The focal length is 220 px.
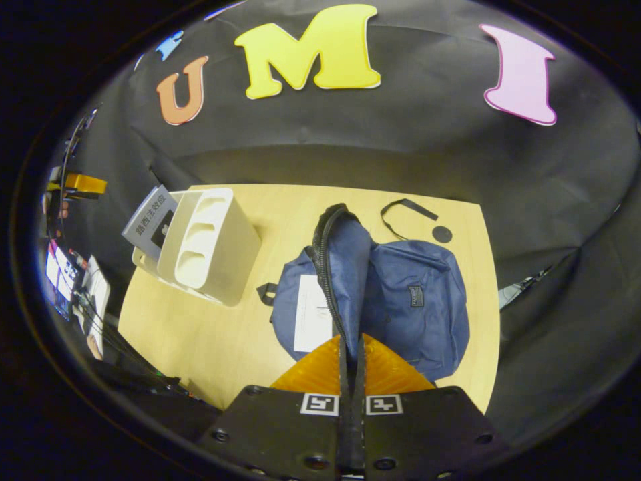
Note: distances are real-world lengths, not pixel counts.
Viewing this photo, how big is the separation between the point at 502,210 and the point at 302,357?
686mm

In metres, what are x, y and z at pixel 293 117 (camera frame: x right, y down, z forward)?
(-0.085, -0.362, 0.478)

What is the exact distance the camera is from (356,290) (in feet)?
0.472

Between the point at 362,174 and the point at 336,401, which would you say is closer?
the point at 336,401

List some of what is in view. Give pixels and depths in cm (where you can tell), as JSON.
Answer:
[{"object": "grey book", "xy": [151, 220]}, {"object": "white book", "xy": [313, 314], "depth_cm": 39.2}, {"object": "schoolbag", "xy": [414, 294], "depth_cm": 38.4}, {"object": "loose black strap", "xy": [421, 210], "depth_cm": 55.9}, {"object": "shelf", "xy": [211, 244], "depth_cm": 39.3}]

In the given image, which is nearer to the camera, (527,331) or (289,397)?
(289,397)

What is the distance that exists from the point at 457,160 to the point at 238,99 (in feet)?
2.055

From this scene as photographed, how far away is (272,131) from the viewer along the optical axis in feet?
1.744

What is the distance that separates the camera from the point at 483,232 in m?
0.473

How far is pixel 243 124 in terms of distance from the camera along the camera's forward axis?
52.8 centimetres

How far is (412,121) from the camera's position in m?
0.376

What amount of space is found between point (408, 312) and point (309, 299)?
0.197 meters

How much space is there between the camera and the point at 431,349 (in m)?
0.305

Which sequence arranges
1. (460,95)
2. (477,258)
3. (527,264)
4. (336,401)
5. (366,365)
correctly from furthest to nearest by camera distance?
1. (527,264)
2. (477,258)
3. (460,95)
4. (366,365)
5. (336,401)

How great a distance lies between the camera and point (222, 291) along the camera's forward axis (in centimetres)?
42.2

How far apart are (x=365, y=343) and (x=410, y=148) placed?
19.53 inches

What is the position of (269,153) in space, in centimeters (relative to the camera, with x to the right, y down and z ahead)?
(-16.9, -30.4, 61.2)

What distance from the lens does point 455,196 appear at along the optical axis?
540 millimetres
